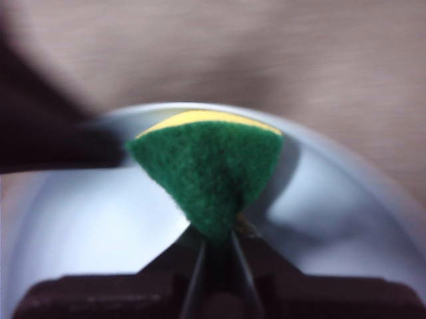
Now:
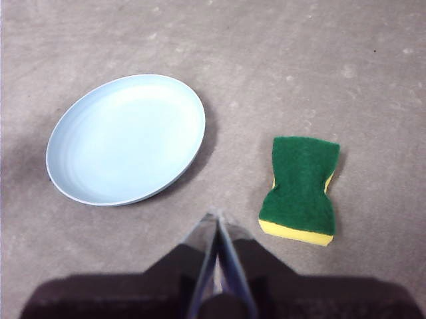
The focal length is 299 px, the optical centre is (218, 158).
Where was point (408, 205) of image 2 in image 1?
out of view
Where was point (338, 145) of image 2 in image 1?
out of view
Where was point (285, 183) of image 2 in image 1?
out of view
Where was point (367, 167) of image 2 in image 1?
out of view
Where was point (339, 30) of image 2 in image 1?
out of view
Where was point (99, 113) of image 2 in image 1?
hidden
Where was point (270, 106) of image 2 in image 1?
out of view
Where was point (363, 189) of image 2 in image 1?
out of view
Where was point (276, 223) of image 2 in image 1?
out of view
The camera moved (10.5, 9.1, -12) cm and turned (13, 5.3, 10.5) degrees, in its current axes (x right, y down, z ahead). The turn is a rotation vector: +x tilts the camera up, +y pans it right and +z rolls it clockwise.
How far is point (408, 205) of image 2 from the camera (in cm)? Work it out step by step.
In image 1: out of view, so can't triangulate
Depth ≈ 29.4 cm
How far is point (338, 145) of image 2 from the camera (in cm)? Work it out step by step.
In image 1: out of view, so can't triangulate
Depth ≈ 30.6 cm
